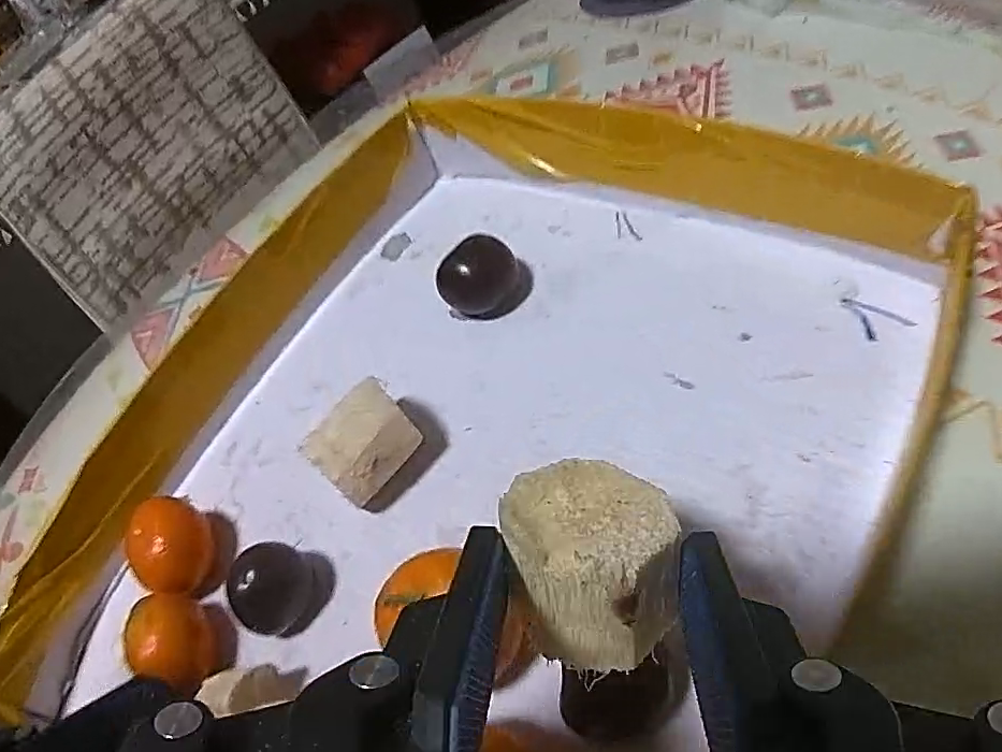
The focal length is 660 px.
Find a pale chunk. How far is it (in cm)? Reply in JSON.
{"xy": [593, 538], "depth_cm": 11.6}
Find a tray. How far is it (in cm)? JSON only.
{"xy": [766, 369], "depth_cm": 18.9}
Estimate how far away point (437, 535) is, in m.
0.185
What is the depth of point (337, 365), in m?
0.238
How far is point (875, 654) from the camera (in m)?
0.139
